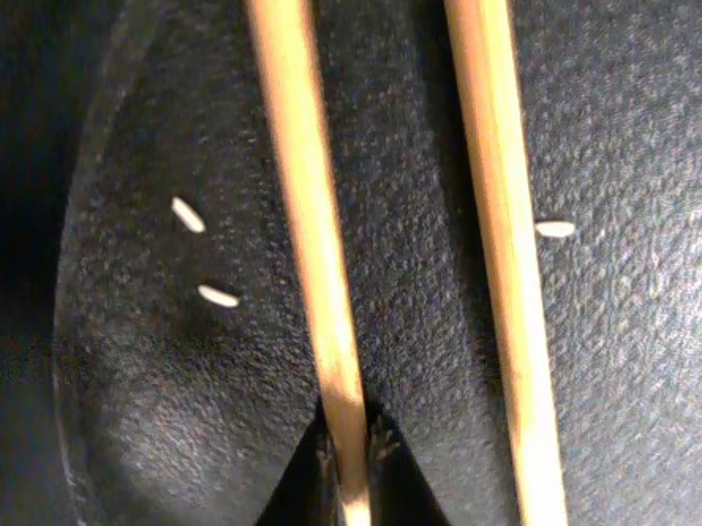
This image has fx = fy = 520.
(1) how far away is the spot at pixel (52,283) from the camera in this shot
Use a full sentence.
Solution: From the lens, the spot at pixel (52,283) is about 8.6 cm away.
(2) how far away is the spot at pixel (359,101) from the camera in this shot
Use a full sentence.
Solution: From the lens, the spot at pixel (359,101) is about 7.6 cm away.
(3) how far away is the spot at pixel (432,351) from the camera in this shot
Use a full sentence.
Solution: From the lens, the spot at pixel (432,351) is about 8.8 cm away.
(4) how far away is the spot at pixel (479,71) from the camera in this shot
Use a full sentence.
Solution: From the lens, the spot at pixel (479,71) is about 7.2 cm away.
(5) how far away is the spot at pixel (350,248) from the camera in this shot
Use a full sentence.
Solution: From the lens, the spot at pixel (350,248) is about 8.3 cm away.
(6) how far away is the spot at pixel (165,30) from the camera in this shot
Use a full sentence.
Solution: From the lens, the spot at pixel (165,30) is about 7.3 cm away.
